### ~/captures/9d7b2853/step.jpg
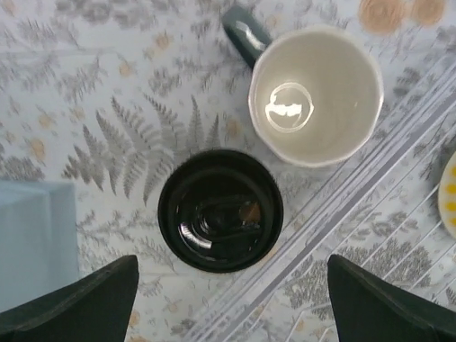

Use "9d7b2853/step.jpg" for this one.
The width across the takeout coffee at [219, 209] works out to 8.6 cm.
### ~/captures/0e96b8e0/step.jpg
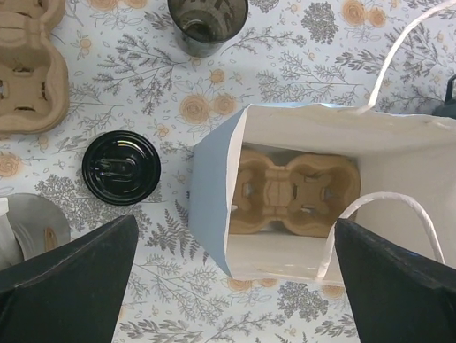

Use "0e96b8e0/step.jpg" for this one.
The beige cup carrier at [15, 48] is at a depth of 36.6 cm.
